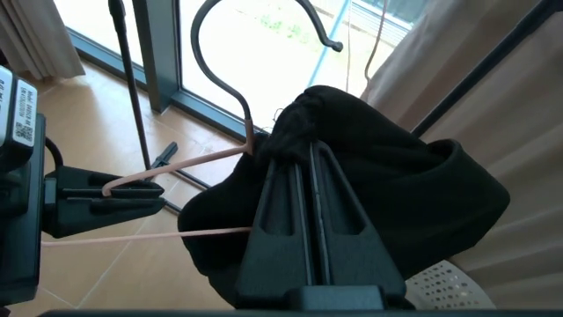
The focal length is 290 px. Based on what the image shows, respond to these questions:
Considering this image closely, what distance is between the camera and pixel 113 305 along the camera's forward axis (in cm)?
96.3

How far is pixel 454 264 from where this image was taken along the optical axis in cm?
107.5
